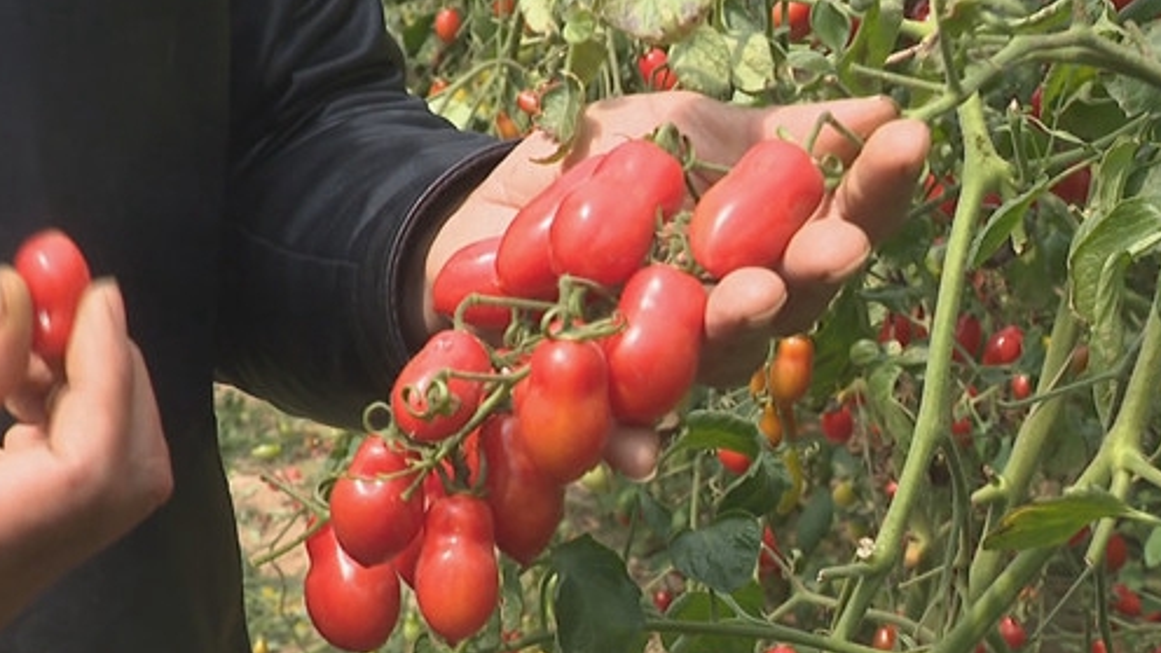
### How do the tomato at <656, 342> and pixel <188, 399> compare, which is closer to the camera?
The tomato at <656, 342>, I think.

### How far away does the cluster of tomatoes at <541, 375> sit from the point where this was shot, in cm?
Its depth is about 72.3 centimetres.

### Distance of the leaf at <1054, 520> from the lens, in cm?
The leaf at <1054, 520> sits about 74.1 centimetres away.

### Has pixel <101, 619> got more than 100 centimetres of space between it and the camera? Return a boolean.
false

